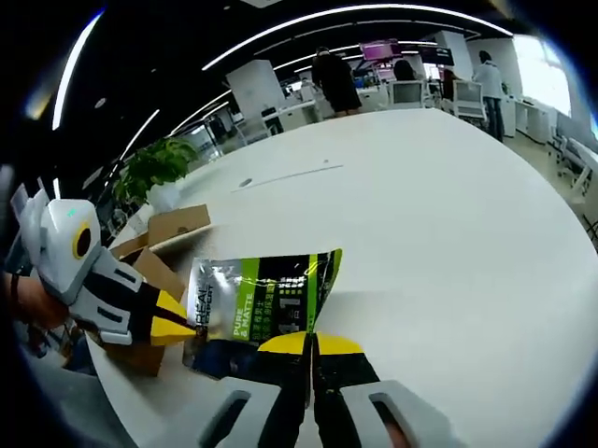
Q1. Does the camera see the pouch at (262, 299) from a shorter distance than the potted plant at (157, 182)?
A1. Yes

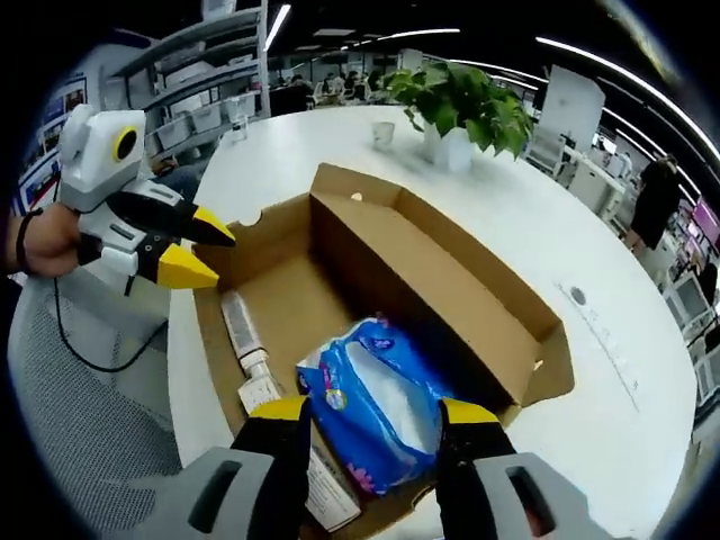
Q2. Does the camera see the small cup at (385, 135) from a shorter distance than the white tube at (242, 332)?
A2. No

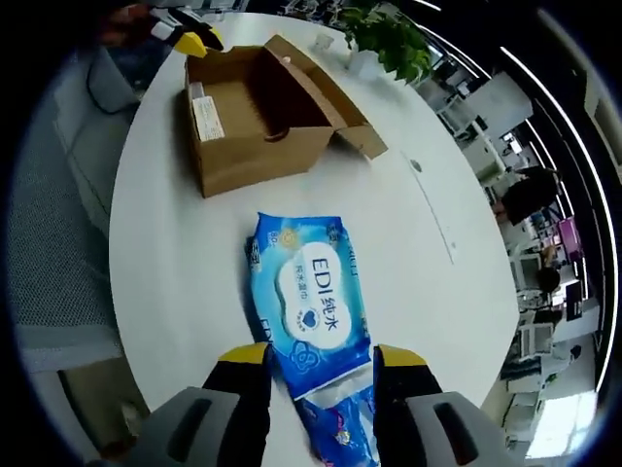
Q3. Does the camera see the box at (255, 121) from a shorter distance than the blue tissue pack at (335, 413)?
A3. No

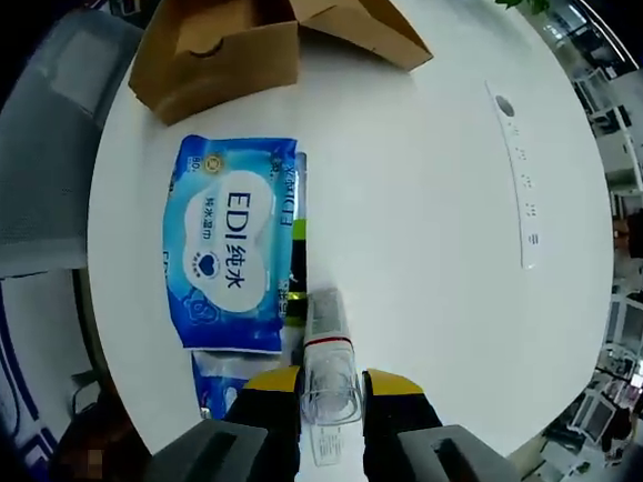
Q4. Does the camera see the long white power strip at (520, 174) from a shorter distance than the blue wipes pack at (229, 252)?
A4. No

